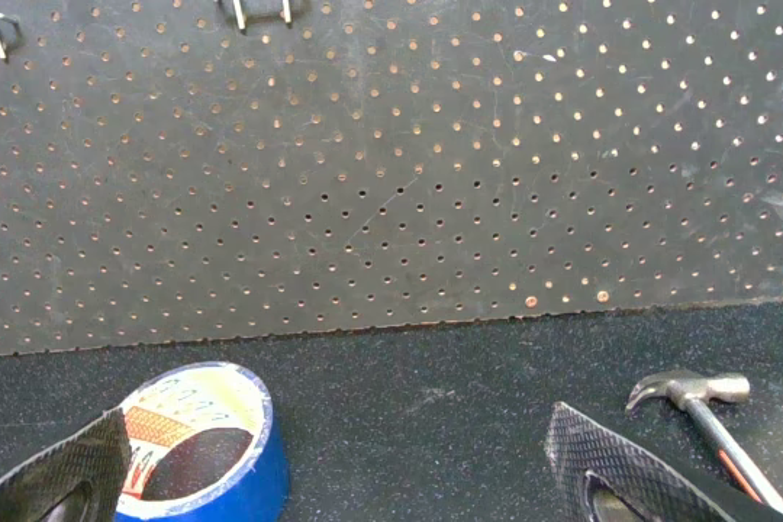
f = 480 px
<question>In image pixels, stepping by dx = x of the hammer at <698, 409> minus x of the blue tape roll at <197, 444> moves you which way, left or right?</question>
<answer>Right.</answer>
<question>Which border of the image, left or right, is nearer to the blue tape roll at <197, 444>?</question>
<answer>Left.</answer>
